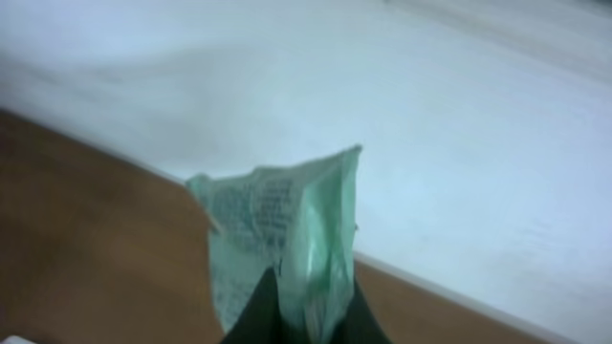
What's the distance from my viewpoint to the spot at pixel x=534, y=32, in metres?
0.212 m.
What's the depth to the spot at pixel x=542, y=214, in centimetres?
31.7 cm.
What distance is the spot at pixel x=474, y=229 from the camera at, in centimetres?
36.7 cm.
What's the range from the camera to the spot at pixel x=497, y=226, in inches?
13.8 in.
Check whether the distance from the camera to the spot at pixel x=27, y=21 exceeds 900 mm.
No.
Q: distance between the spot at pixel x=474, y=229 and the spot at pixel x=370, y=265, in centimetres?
17.5 cm.
